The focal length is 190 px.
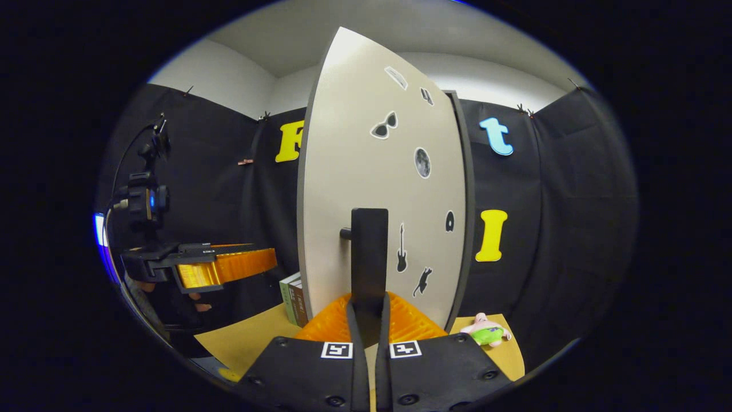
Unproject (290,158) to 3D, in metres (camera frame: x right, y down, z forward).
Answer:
(-0.284, -0.219, 0.609)

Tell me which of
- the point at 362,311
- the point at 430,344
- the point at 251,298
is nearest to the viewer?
the point at 430,344

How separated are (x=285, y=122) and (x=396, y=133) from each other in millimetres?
706

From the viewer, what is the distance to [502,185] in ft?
2.019

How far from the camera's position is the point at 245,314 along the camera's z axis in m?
0.529

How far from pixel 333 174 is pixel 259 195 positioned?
67.9cm

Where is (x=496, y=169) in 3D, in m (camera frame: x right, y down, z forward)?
(0.550, -0.201, 0.625)

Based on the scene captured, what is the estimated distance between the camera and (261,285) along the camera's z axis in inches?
23.11

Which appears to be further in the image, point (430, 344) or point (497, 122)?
point (497, 122)

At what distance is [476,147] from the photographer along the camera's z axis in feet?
2.129

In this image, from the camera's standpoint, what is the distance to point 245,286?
0.566 meters

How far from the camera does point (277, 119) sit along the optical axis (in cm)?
64.4

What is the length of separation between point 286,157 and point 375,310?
0.666m

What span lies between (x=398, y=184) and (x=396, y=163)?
19mm

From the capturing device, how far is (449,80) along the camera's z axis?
71.7 centimetres

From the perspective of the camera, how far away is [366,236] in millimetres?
103

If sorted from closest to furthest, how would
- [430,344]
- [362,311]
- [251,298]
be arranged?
[430,344]
[362,311]
[251,298]

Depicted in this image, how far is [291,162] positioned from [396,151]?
22.76 inches

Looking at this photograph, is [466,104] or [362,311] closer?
[362,311]

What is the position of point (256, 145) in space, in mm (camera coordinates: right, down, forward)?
(-487, -327, 653)

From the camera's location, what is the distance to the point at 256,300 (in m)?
0.579

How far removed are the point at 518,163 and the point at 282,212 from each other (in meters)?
1.014
